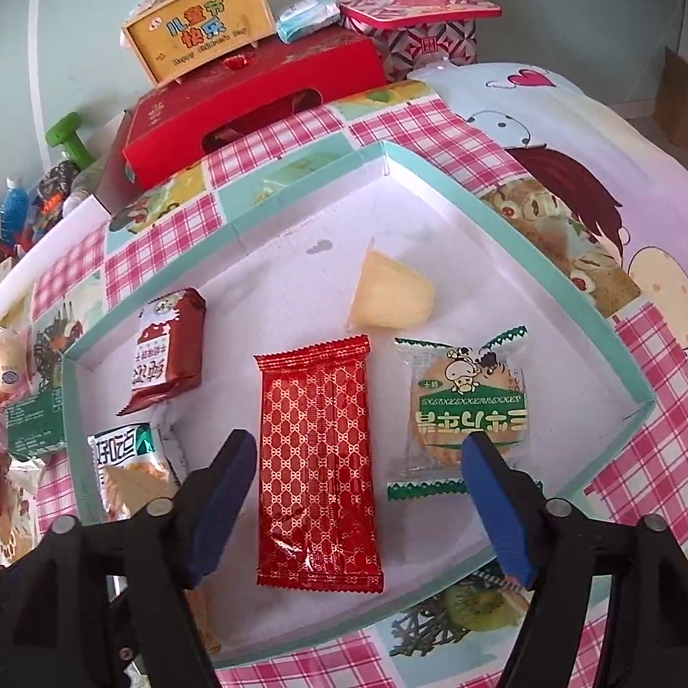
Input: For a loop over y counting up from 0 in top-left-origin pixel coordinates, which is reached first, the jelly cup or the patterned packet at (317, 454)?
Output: the jelly cup
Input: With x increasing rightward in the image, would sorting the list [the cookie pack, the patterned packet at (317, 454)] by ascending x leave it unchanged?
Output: no
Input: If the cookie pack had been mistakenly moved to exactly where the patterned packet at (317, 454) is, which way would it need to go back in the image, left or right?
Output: right
